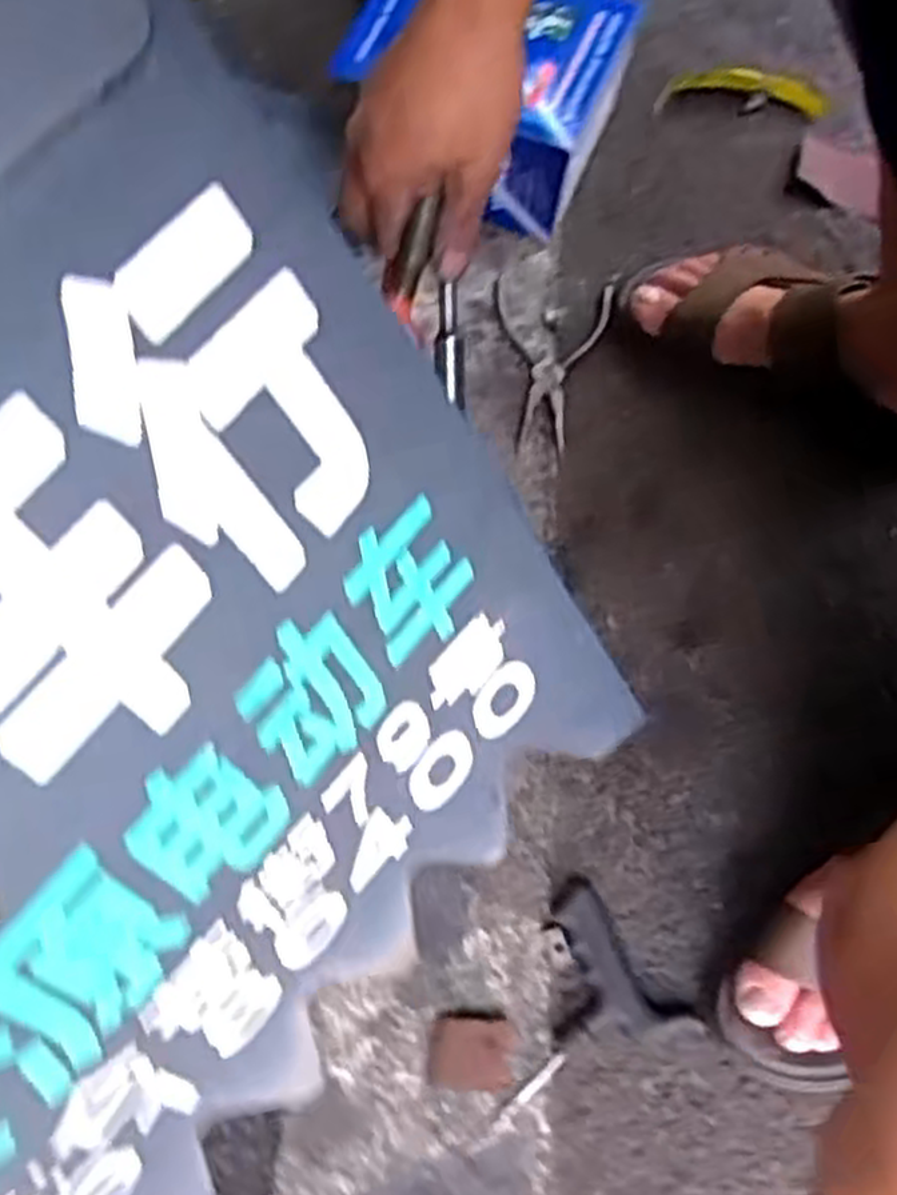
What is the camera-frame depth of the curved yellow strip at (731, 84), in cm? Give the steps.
Opposite edges: (662, 91), (827, 104)
Actual size parallel to the image plane ≈ 13.6 cm
Apparent size = sqrt((827 - 662)^2 + (104 - 91)^2) = 166 px
Focal length ≈ 1000 px
Distance = focal length * actual size / apparent size = 1000 * 13.6 / 166 = 81.9 cm
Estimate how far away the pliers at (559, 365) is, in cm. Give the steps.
Opposite edges: (614, 280), (514, 449)
Actual size parallel to the image plane ≈ 14.3 cm
Apparent size = sqrt((614 - 514)^2 + (449 - 280)^2) = 196 px
Distance = focal length * actual size / apparent size = 1000 * 14.3 / 196 = 73.0 cm
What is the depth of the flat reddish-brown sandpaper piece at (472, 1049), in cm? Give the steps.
Opposite edges: (427, 1054), (515, 1054)
Actual size parallel to the image plane ≈ 5.0 cm
Apparent size = 515 - 427 = 88 px
Distance = focal length * actual size / apparent size = 1000 * 5.0 / 88 = 56.8 cm
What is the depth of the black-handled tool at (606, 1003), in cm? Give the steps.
Opposite edges: (487, 1127), (702, 1018)
Actual size parallel to the image plane ≈ 13.8 cm
Apparent size = sqrt((702 - 487)^2 + (1127 - 1018)^2) = 241 px
Distance = focal length * actual size / apparent size = 1000 * 13.8 / 241 = 57.3 cm
